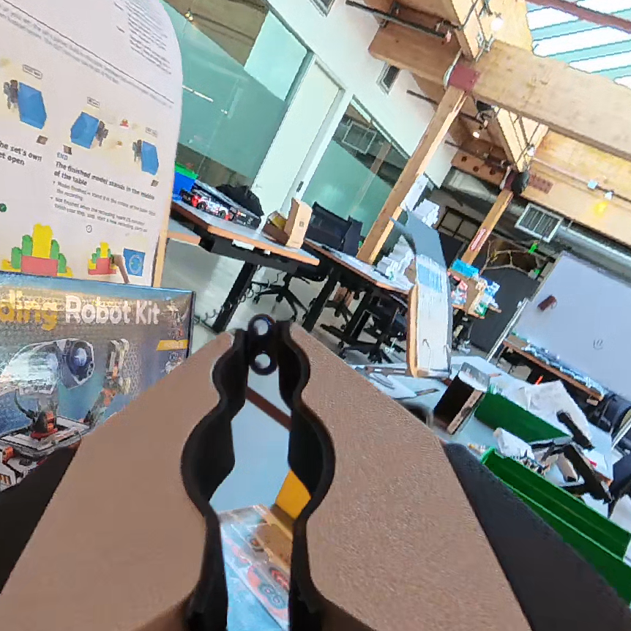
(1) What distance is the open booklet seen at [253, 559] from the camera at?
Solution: 58.1 centimetres
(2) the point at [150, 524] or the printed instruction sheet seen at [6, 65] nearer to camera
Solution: the point at [150, 524]
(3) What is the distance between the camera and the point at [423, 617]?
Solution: 6.6 centimetres
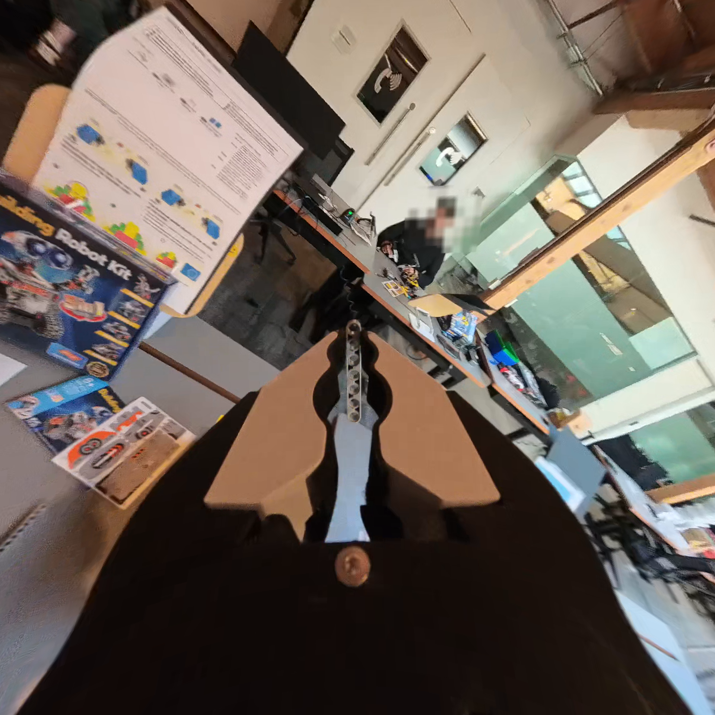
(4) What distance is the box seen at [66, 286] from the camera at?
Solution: 48.1 centimetres
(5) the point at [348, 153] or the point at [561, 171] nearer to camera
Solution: the point at [348, 153]
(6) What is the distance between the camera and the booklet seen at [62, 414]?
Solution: 49.5 centimetres
